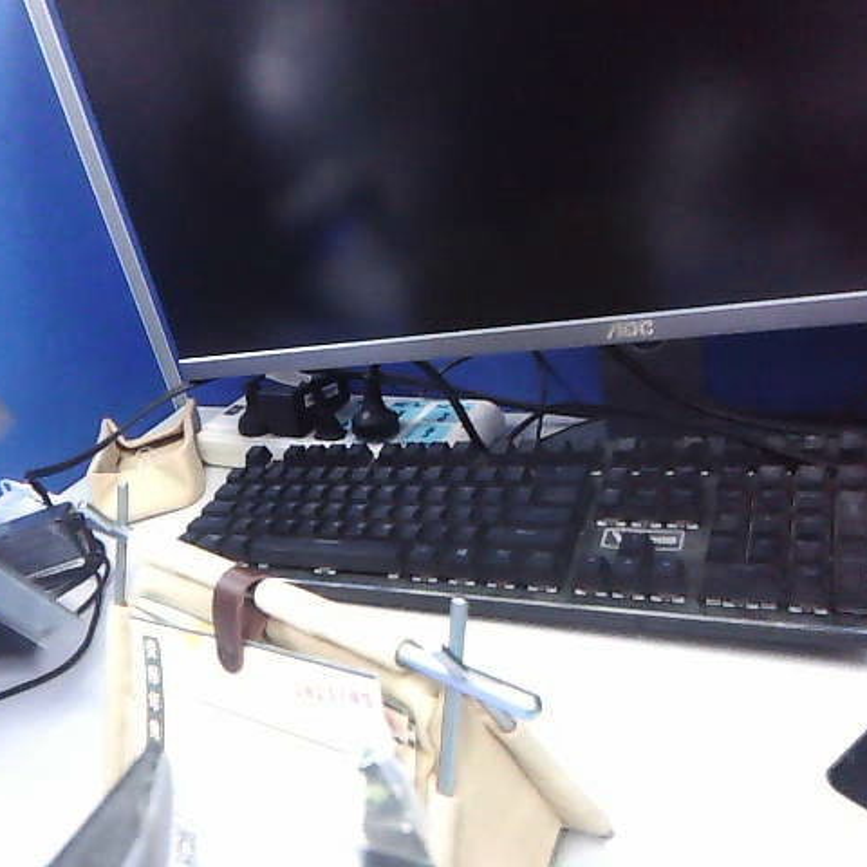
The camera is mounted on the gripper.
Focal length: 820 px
From the end effector fingertips to the page at (x=270, y=725) it is nine inches.
The black keyboard at (x=559, y=524) lies roughly sixteen inches from the fingertips.
